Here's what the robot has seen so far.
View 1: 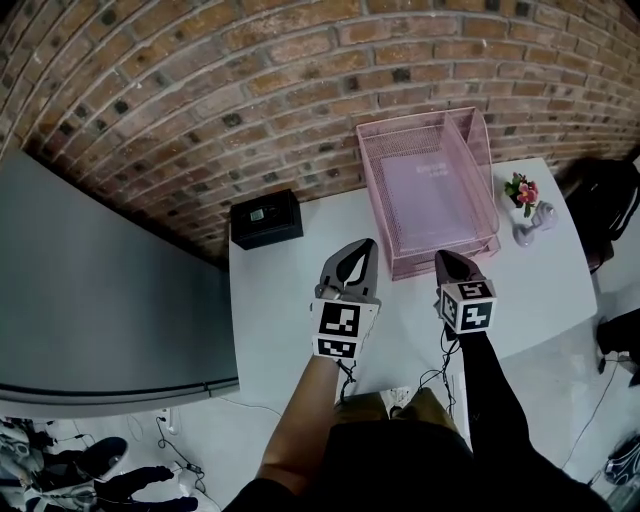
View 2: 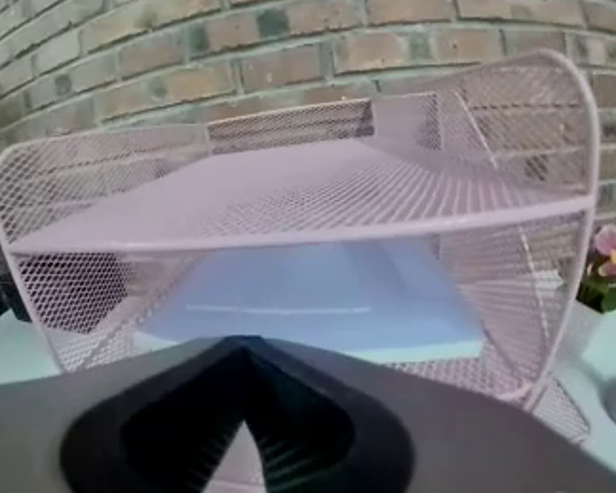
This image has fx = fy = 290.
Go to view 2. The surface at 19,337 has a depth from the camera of thirty-four centimetres.
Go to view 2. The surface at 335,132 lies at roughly thirty-six centimetres from the camera.
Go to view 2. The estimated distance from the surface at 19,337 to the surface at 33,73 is forty-eight centimetres.
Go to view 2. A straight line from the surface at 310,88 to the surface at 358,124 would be eight centimetres long.
